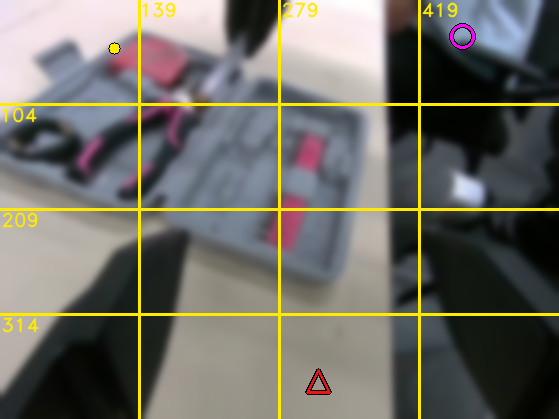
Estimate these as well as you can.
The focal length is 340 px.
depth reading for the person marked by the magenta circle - 851 mm
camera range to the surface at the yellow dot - 309 mm
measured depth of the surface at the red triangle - 181 mm
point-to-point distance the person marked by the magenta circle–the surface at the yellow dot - 865 mm
